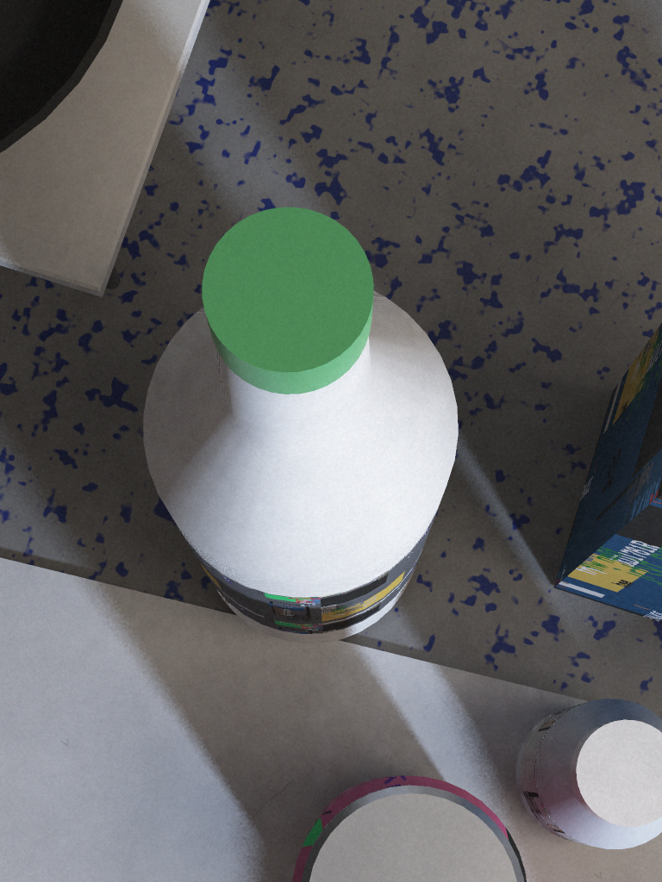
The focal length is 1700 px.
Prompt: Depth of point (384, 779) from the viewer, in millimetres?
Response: I'd estimate 448mm.

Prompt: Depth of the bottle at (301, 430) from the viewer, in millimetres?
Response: I'd estimate 340mm.

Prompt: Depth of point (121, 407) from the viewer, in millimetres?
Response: I'd estimate 603mm.

